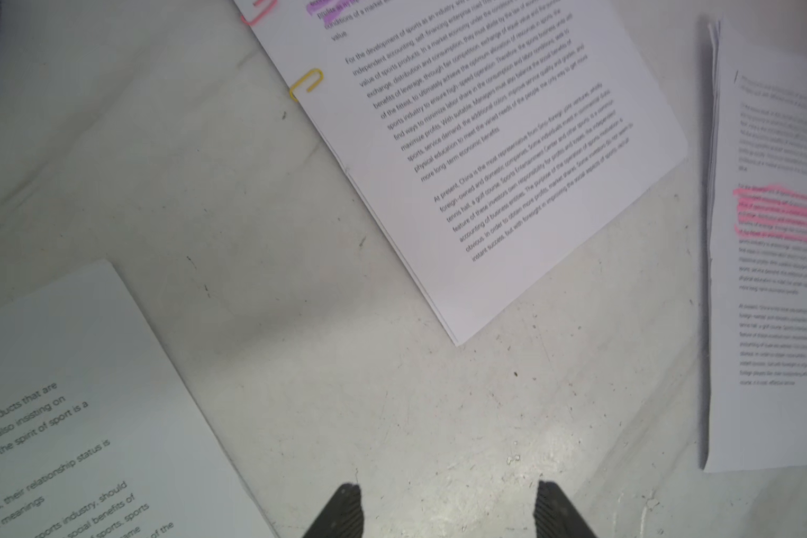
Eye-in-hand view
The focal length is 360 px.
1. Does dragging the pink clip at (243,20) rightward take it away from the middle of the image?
No.
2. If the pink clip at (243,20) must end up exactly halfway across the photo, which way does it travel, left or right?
Right.
